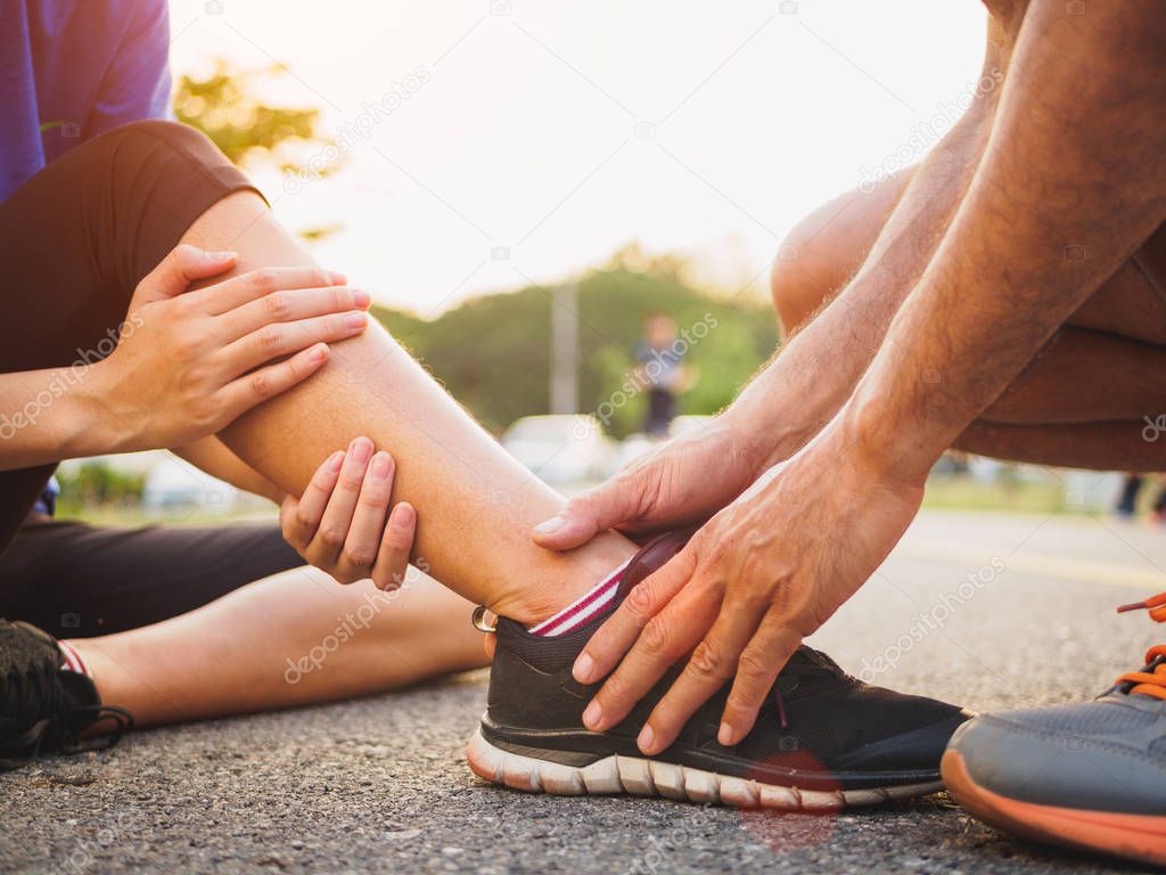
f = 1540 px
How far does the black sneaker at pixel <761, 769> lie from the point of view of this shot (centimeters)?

Somewhere near 83.3 centimeters.

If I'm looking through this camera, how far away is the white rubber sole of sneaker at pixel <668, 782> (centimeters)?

Maybe 85.0 centimeters.

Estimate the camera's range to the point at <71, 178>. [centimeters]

Roughly 92.6 centimeters from the viewpoint.

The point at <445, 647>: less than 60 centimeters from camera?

no

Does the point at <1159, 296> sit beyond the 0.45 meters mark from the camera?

yes

